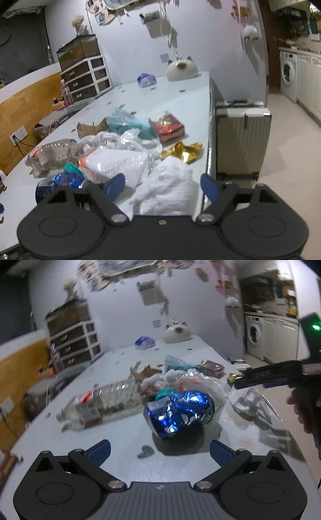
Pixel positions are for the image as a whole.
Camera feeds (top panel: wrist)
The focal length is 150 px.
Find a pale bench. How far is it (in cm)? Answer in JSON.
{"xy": [180, 104], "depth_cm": 46.4}
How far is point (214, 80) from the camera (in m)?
0.889
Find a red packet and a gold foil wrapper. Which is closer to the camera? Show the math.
Red packet: at (169, 128), depth ≈ 29.7 cm
Gold foil wrapper: at (182, 151), depth ≈ 24.1 cm
Compare the depths: 24.1 < 29.7
Closer to the camera: gold foil wrapper
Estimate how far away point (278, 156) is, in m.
1.064
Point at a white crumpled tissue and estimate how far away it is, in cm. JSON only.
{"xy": [170, 188], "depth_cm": 15.8}
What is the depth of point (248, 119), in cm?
73.7
